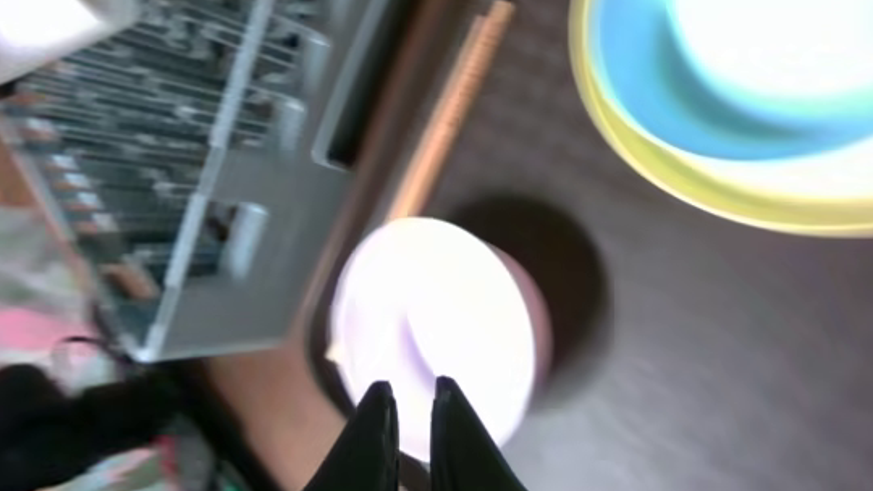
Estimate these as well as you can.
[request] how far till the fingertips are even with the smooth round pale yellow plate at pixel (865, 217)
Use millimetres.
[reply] Around 96mm forward.
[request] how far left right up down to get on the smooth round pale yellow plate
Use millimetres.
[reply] Slide 160mm right and 1mm up.
